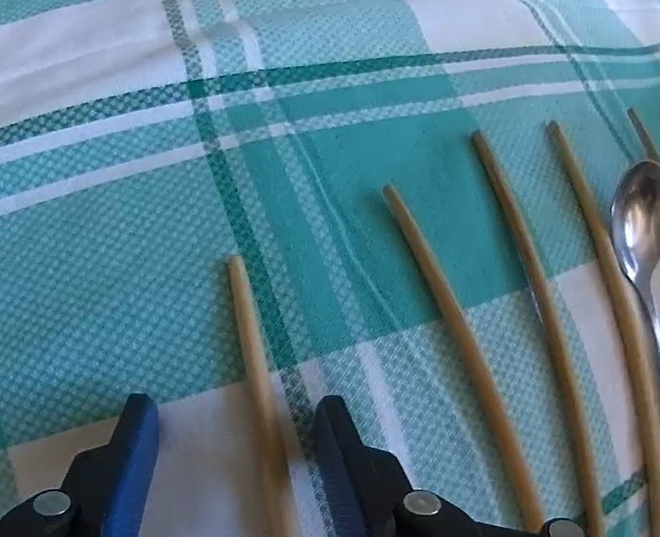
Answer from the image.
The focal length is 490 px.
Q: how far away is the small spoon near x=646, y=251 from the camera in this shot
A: About 16.1 cm.
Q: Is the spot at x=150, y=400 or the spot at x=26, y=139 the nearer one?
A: The spot at x=150, y=400.
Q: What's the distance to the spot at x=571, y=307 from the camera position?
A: About 15.3 cm.
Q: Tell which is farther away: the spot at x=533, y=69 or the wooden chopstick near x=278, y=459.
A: The spot at x=533, y=69.
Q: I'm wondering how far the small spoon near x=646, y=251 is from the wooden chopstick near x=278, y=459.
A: About 15.1 cm.
